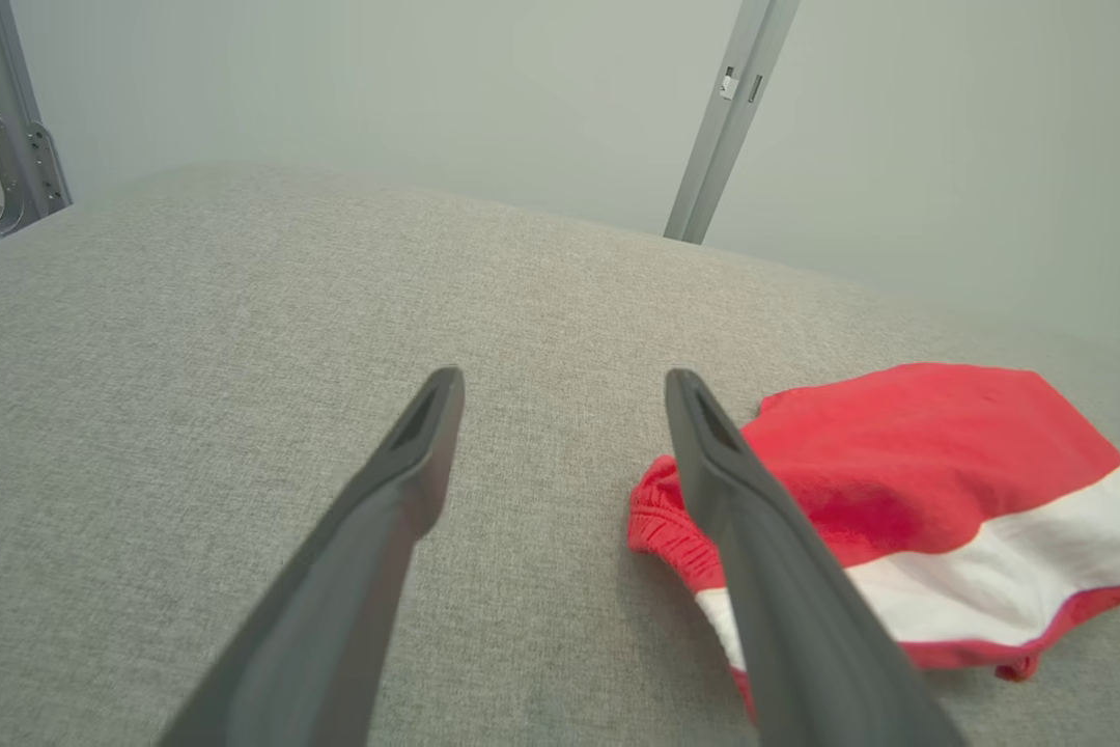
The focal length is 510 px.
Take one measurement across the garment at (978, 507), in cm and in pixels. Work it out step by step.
Actual size ≈ 12.2 cm
Opposite edges: (878, 372), (1069, 628)
Size in the image = √((1069 - 878)² + (628 - 372)²) = 319 px
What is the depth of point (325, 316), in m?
0.27
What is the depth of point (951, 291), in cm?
84.2
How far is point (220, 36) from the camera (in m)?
0.66
